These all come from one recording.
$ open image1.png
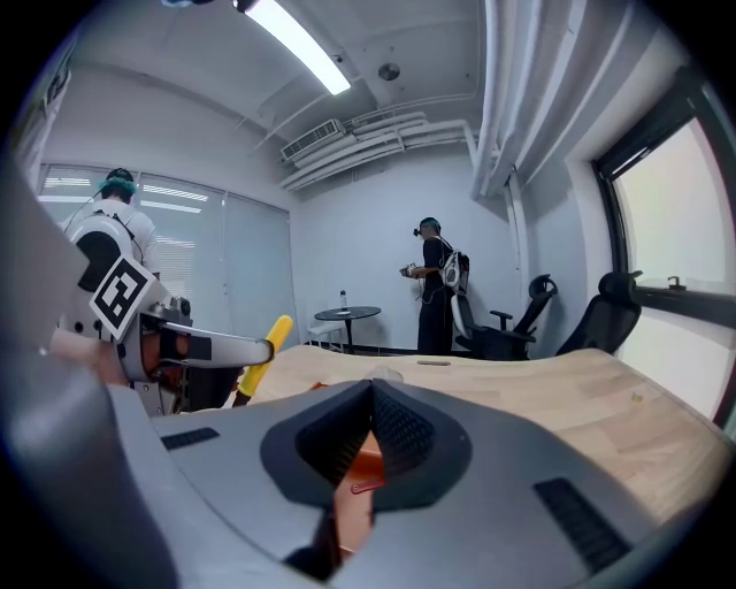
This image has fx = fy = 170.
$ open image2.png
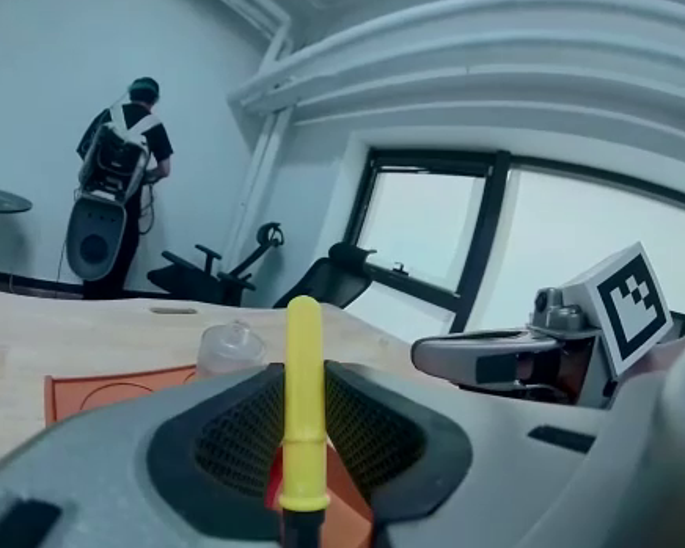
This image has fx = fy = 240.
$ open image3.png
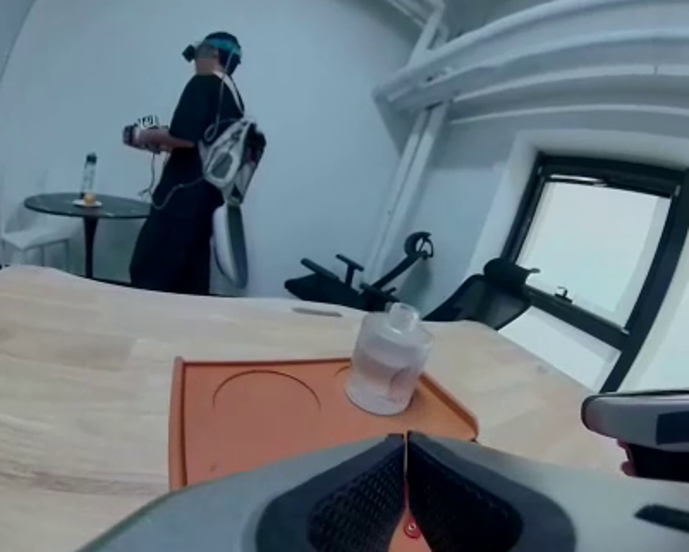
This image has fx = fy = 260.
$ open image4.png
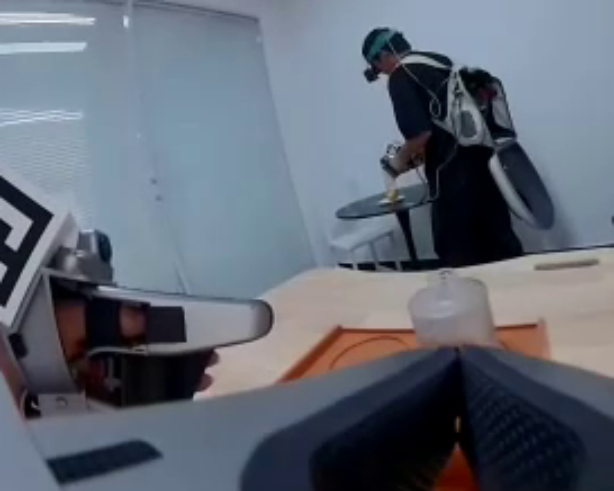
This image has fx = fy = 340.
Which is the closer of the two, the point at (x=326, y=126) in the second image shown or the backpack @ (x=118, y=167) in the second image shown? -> The backpack @ (x=118, y=167) in the second image shown
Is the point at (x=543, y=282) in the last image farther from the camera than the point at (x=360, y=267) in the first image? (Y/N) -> N
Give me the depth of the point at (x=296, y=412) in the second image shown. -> 0.3 feet
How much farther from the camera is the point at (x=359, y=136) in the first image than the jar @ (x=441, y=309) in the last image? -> 4.8 feet
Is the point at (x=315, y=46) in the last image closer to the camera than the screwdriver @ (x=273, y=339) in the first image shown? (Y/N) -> N
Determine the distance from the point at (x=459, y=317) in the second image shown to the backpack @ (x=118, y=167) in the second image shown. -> 6.5 feet
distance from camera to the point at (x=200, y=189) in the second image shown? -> 5.6 feet
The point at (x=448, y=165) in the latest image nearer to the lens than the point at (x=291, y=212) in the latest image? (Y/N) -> Y
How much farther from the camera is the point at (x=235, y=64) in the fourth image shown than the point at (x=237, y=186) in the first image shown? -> 2.6 feet
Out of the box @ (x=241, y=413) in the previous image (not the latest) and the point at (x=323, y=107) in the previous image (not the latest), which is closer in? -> The box @ (x=241, y=413) in the previous image (not the latest)
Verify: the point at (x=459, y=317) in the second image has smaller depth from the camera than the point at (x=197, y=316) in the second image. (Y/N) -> N
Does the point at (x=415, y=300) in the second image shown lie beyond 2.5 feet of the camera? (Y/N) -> Y
